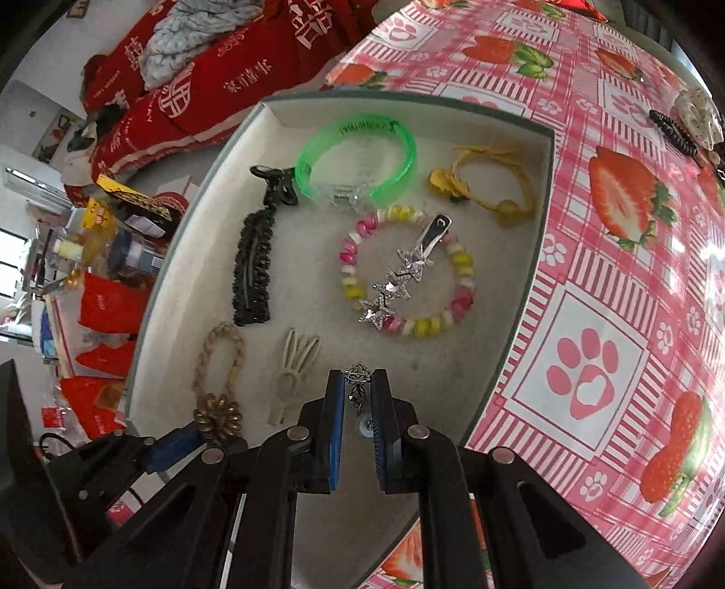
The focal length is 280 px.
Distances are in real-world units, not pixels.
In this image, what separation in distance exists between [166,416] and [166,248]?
479mm

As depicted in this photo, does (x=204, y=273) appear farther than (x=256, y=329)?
Yes

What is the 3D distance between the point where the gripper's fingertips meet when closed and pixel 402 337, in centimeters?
3.2

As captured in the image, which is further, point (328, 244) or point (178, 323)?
point (178, 323)

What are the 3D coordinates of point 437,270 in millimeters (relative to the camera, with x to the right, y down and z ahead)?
(41, -19, 132)

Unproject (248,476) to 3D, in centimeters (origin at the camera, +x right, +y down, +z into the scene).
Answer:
(-3.0, 4.8, 6.6)

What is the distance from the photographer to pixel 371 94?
0.447 feet

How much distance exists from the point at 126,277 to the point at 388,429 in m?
0.60

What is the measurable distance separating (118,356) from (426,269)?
44.2cm

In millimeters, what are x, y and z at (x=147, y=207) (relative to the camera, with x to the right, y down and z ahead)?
(-446, -219, 448)

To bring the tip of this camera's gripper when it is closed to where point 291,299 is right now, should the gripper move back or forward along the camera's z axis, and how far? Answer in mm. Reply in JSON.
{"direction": "forward", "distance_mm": 28}

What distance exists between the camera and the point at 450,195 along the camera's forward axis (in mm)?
134

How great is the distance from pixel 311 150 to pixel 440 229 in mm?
108

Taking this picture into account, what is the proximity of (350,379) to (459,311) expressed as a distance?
62mm

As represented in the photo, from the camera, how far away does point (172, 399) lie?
0.18 metres

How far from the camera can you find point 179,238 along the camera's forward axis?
0.552ft

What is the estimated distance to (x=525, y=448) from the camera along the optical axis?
4.21 inches

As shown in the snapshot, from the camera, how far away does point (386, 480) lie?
0.07 m

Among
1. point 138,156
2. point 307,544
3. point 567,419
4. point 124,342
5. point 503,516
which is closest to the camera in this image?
point 503,516

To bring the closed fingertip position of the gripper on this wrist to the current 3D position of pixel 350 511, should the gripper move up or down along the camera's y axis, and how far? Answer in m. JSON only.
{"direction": "down", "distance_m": 0.075}

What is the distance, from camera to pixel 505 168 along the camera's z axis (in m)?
0.13

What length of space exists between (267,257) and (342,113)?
11.3 cm

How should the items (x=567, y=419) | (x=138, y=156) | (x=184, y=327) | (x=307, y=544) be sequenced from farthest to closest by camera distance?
(x=138, y=156) → (x=184, y=327) → (x=307, y=544) → (x=567, y=419)

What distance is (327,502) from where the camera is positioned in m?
0.13

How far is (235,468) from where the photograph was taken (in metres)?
0.07

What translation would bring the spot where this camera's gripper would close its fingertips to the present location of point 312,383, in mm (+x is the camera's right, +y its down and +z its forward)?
(-24, 3, 14)

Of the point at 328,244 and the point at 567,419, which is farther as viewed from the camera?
the point at 328,244
